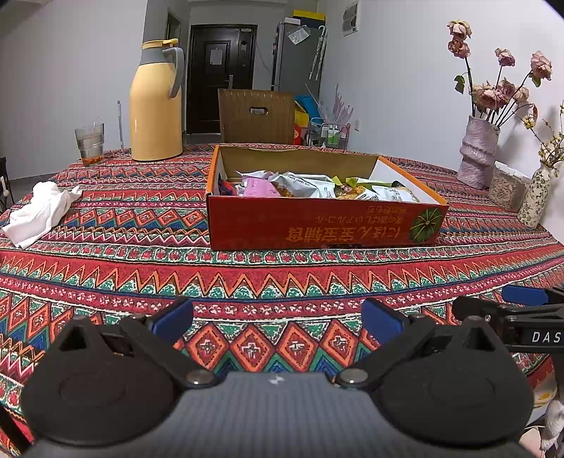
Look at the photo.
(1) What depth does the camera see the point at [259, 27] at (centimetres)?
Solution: 357.5 centimetres.
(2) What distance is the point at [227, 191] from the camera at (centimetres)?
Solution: 35.3 centimetres.
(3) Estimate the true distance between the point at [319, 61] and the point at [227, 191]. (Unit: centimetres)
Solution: 305.4 centimetres.
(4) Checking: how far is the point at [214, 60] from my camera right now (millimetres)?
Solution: 3834 millimetres.
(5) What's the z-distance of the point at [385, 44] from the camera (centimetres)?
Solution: 133.4 centimetres.
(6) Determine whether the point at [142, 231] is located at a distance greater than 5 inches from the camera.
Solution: Yes.
